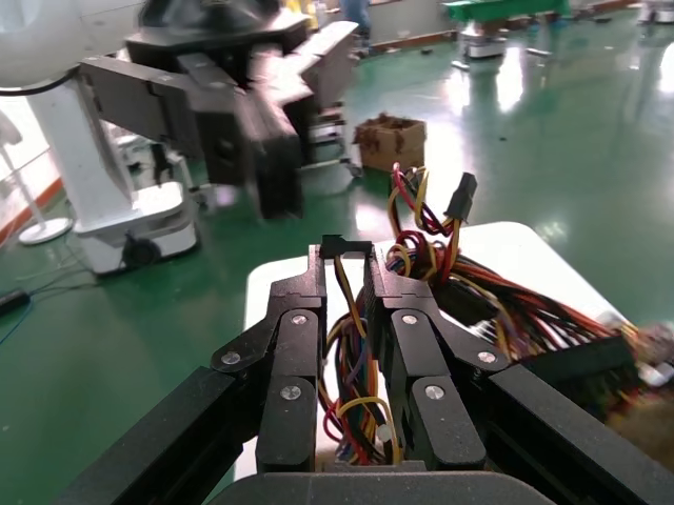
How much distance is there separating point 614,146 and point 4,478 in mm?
3624

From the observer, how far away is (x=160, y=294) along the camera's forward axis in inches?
89.17

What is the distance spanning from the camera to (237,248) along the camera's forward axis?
2.552 meters

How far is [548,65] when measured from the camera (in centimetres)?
498.8

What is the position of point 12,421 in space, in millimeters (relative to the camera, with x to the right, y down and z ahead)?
(-1233, 642, 1658)

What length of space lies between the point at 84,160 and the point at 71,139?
0.367 feet

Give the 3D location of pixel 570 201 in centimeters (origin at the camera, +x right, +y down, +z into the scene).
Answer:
(125.4, -27.5, 253.5)

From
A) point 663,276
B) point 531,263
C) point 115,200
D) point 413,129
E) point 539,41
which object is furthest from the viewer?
point 539,41

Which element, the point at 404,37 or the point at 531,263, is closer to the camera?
the point at 531,263

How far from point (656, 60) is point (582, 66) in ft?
2.068

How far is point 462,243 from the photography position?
92.2cm

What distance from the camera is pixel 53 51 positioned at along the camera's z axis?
0.422 meters

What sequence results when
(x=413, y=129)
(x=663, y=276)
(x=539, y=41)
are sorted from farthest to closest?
(x=539, y=41) > (x=413, y=129) > (x=663, y=276)

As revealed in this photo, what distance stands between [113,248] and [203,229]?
582 mm

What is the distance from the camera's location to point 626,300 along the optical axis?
183.2cm

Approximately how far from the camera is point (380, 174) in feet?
10.371

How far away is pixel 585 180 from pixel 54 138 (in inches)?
111.69

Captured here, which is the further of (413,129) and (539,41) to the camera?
(539,41)

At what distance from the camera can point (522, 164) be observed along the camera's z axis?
3004mm

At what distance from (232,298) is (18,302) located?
3.943 ft

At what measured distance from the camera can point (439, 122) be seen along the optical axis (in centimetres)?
390.9

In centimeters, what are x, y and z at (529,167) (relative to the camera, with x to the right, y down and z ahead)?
(120.5, -53.3, 295.2)

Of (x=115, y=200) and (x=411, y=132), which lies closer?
(x=115, y=200)
